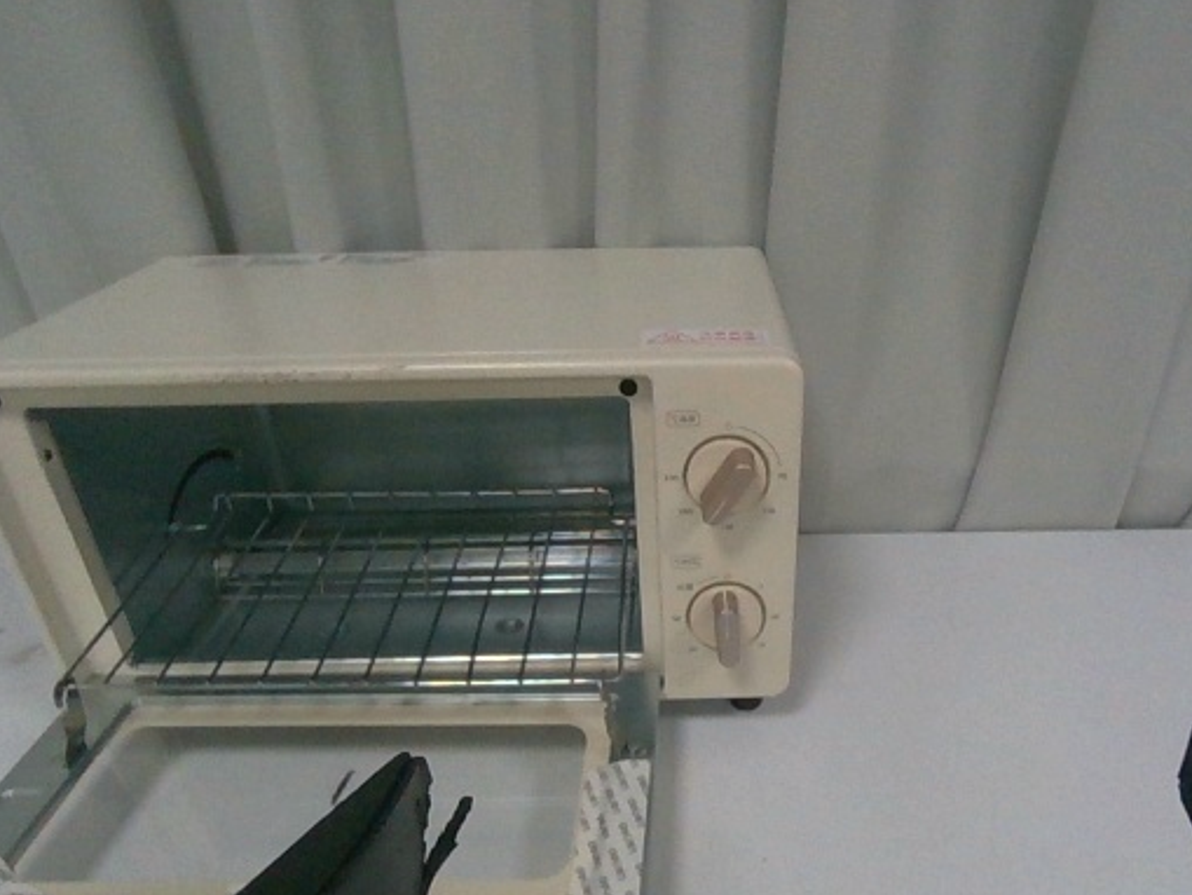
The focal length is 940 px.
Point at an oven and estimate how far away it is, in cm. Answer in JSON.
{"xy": [331, 514], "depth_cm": 54.7}
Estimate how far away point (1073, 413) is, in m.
0.549
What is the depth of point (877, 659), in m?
0.537
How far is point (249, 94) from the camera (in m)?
0.463
